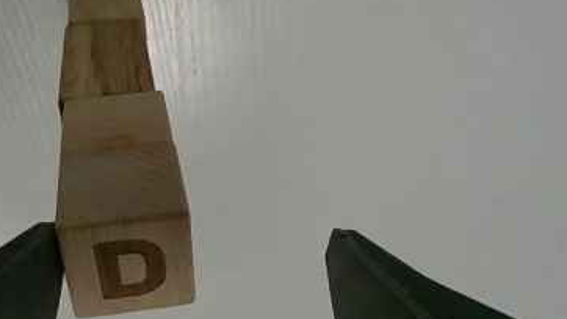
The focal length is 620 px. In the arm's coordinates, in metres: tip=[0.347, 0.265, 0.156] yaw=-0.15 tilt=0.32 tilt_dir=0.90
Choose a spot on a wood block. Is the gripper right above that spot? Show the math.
Wood block: at (105, 53)
Spot straight below the gripper: (191, 237)
Gap right in the picture ≈ -0.016 m
Gap up in the picture ≈ 0.012 m
Picture right, in the arm's axes = (cos(yaw), sin(yaw)) = (cos(-0.15), sin(-0.15)) = (0.989, -0.149)
Picture up, in the arm's axes = (-sin(yaw), cos(yaw)) = (0.149, 0.989)
Move = gap right * picture right + gap up * picture up = -0.016 * (0.989, -0.149) + 0.012 * (0.149, 0.989) = (-0.014, 0.014) m
Goal = tip + move = (0.347, 0.265) + (-0.014, 0.014) = (0.333, 0.279) m
Length of the move = sqrt((-0.014)^2 + 0.014^2) = 0.01980 m
Lined up (within 0.02 m)? 0.01980 < 0.02, so yes
